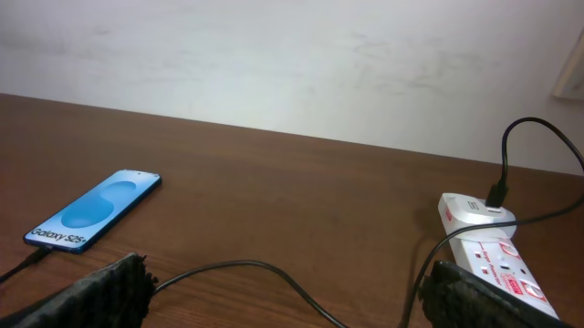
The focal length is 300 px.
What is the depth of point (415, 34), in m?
0.511
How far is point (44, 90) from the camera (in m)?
0.725
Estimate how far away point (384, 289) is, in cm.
30.0
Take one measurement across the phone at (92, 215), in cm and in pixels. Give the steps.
True span ≈ 15.7 cm
Endpoints: (47, 247), (154, 174)
Span in pixels = √((154 − 47)² + (247 − 174)²) = 130 px
